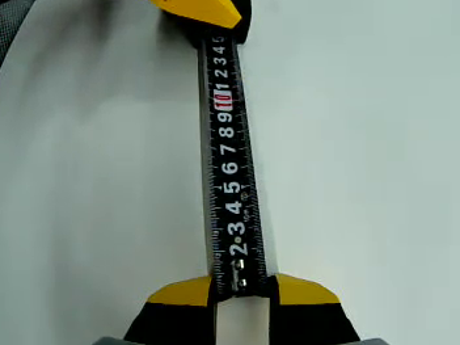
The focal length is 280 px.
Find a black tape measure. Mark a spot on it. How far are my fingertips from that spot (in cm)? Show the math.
Where the fingertips would meet: pixel (252, 265), depth ≈ 12.5 cm
Black tape measure: pixel (237, 257), depth ≈ 10.9 cm
Forward = object depth - fingertip depth = 10.9 - 12.5 = -1.6 cm
Right of the fingertips ≈ -0.7 cm
Down from the fingertips ≈ -1.2 cm
Total distance = √(forward² + right² + down²) = √((-1.6)² + (-0.7)² + (-1.2)²) = 2.1 cm
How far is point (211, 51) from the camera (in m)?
0.16
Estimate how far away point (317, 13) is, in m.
0.21
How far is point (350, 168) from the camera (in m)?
0.16
